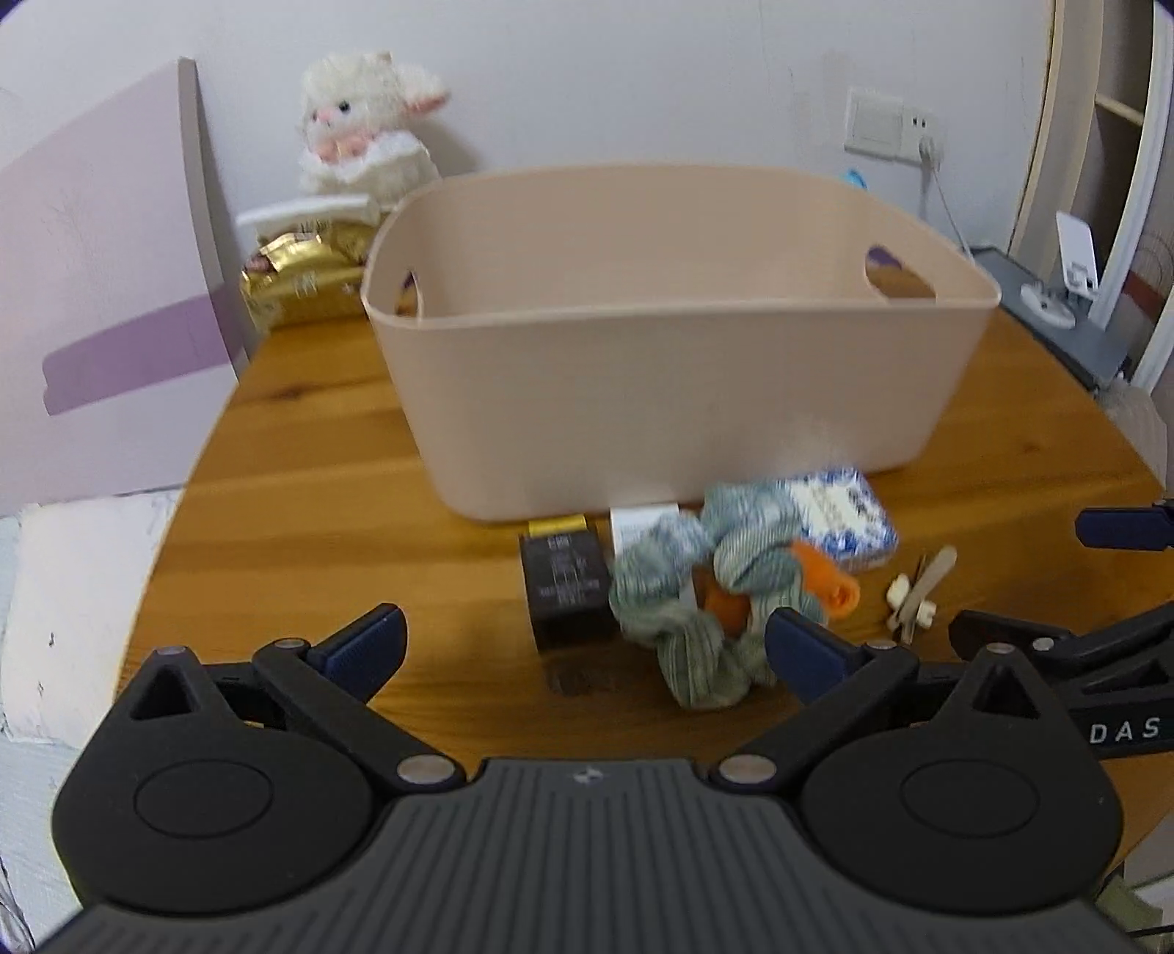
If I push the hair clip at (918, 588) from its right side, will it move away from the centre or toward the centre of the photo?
toward the centre

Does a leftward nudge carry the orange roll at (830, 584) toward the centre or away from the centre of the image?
toward the centre

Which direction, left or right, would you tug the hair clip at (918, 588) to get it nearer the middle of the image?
left

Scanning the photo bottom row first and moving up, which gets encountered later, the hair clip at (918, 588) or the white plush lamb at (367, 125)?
the white plush lamb

